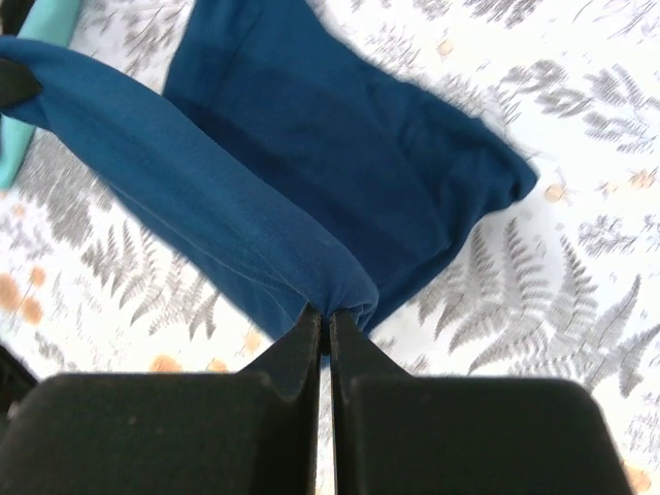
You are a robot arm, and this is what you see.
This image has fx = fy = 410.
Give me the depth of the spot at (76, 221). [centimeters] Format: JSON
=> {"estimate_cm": 36.9}
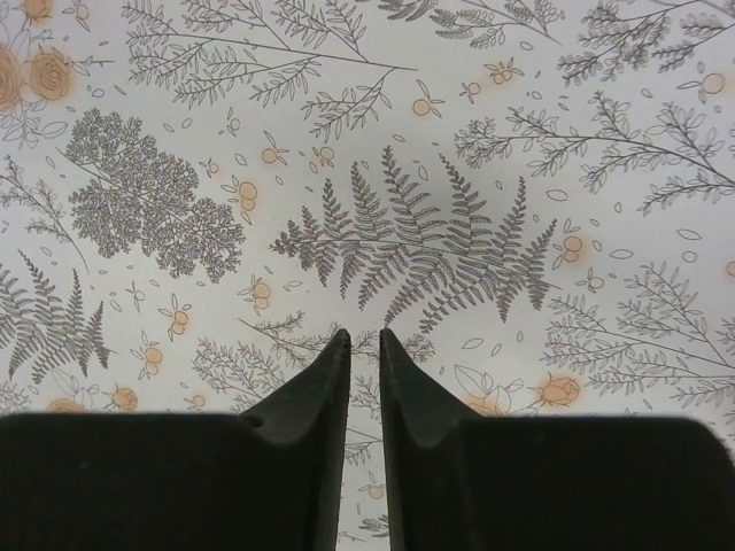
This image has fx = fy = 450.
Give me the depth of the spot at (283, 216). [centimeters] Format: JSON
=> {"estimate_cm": 26.1}
